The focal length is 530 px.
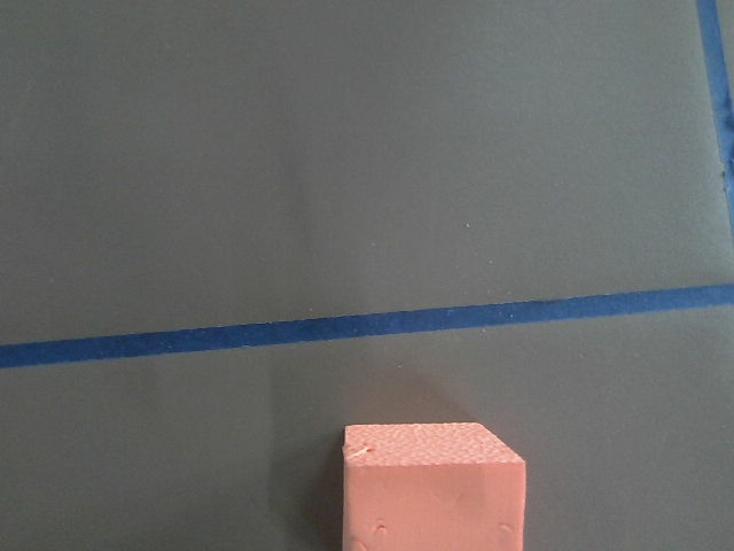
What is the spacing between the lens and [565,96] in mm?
247

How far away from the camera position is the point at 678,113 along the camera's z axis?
24.9 cm

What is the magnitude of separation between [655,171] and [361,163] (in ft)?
0.446

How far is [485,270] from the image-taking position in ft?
0.786

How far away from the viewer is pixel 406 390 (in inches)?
9.22

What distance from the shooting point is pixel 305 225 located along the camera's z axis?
0.777 feet

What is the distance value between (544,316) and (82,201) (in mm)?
210

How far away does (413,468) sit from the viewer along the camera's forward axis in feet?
0.577

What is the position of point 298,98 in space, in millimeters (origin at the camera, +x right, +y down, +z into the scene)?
(-31, -81, 240)

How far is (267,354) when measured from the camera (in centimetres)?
23.2

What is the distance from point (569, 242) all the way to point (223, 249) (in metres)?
0.155

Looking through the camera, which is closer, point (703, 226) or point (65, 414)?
point (65, 414)

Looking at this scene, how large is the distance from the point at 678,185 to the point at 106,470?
28.4 cm

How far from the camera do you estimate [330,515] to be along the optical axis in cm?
22.9

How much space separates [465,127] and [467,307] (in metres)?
0.082

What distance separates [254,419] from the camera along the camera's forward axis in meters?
0.230

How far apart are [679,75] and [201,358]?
25.6cm

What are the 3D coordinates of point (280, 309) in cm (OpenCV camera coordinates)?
(-3.8, 1.3, 23.4)

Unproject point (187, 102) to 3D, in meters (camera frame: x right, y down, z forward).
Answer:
(-0.080, -0.078, 0.238)
